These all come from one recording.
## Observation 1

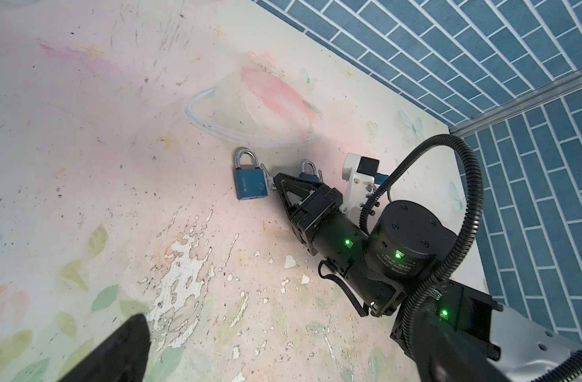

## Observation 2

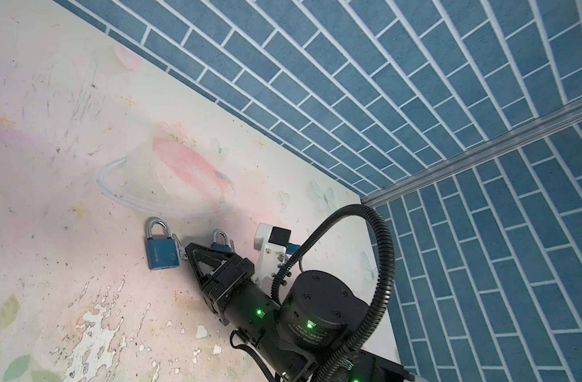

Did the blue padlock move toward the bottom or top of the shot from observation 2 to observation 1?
Top
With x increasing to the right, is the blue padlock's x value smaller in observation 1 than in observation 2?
No
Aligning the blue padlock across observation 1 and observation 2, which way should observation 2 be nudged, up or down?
Up
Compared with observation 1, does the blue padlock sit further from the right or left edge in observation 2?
Right
